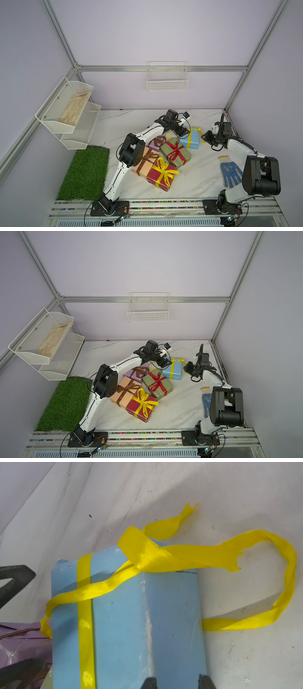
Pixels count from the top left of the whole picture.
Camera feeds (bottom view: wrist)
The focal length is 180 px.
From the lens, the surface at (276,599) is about 5.4 inches away.
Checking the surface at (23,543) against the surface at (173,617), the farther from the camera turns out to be the surface at (23,543).
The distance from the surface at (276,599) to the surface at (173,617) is 3.4 inches.
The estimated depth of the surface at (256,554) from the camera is 5.9 inches.
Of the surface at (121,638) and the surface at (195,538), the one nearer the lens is the surface at (121,638).
